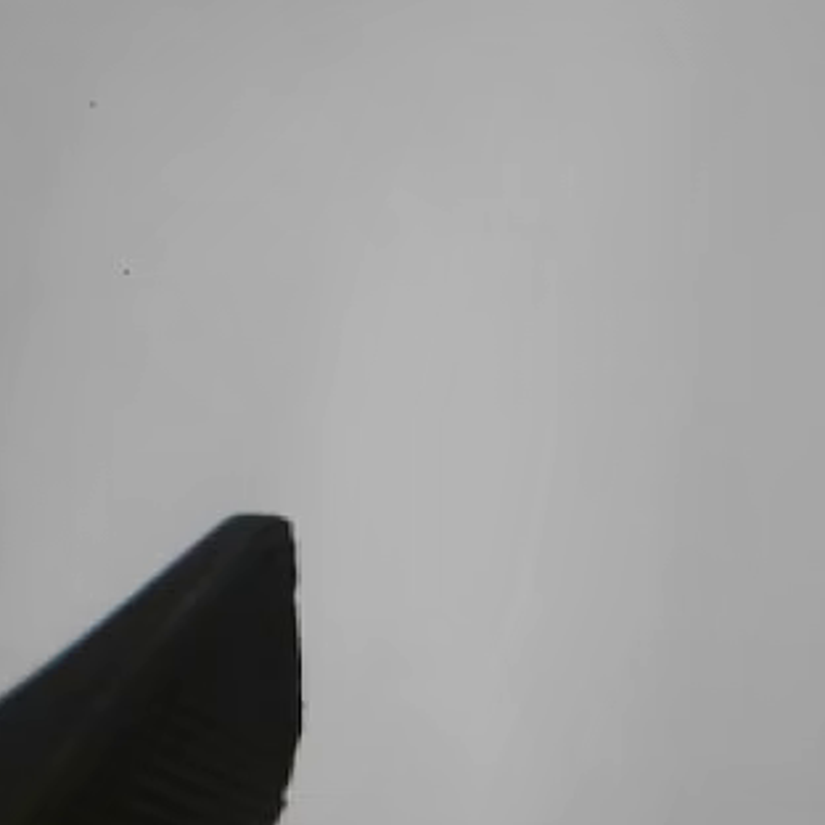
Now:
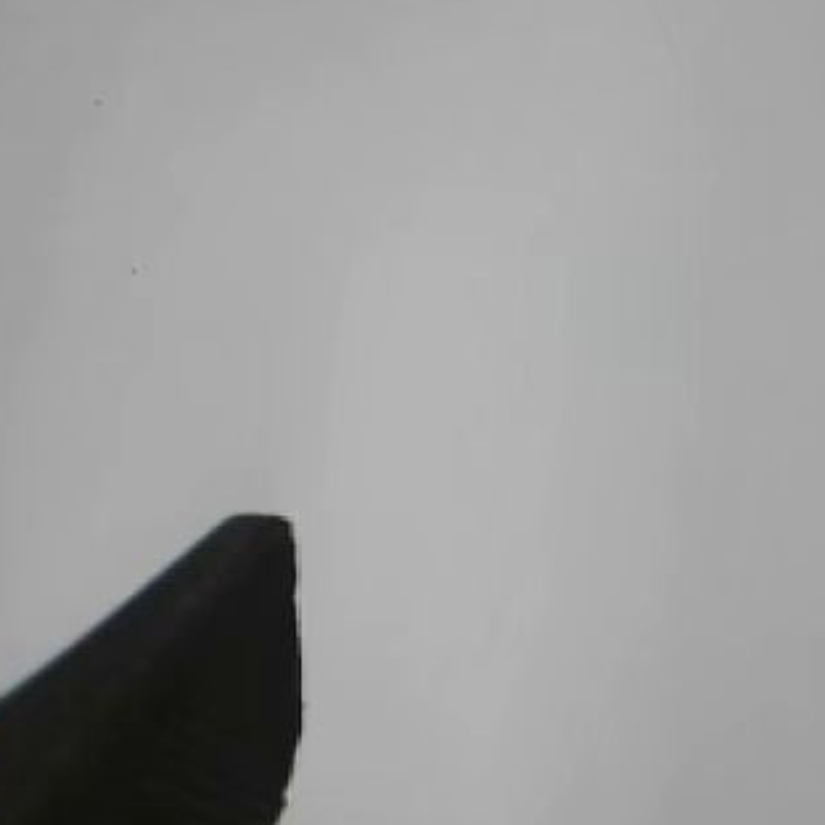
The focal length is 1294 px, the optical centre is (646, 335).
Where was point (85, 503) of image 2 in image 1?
[80, 505]
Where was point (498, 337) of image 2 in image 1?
[493, 338]
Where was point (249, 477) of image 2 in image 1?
[245, 479]
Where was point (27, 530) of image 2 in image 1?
[22, 532]
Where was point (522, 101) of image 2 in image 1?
[516, 103]
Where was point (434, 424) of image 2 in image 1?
[430, 425]
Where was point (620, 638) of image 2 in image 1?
[616, 639]
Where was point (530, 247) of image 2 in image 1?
[525, 248]
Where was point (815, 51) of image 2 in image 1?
[809, 53]
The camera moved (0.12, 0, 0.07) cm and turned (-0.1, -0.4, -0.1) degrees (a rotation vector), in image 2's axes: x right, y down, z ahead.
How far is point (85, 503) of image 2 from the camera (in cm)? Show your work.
In image 1: (80, 505)
Lens distortion: small
Corrected for the turn = (80, 505) rotated by (0.1, 0.4, 0.1) degrees = (91, 501)
Parallax in x = 91 − 85 = 6 px, too small to triangulate
Depth ≈ 38.1 cm
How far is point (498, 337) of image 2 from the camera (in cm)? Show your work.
In image 1: (493, 338)
Lens distortion: small
Corrected for the turn = (493, 338) rotated by (0.1, 0.4, 0.1) degrees = (502, 335)
Parallax in x = 502 − 498 = 4 px, too small to triangulate
Depth ≈ 42.4 cm
